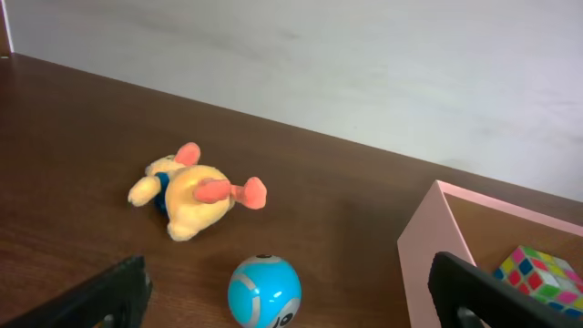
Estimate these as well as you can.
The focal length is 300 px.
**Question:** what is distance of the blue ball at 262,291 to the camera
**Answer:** ~213 mm

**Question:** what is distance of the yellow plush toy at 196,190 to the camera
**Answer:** ~256 mm

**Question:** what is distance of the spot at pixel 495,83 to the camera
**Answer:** ~561 mm

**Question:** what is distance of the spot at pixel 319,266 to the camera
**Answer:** ~317 mm

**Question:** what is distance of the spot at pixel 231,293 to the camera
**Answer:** ~224 mm

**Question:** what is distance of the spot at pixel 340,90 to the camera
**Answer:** ~578 mm

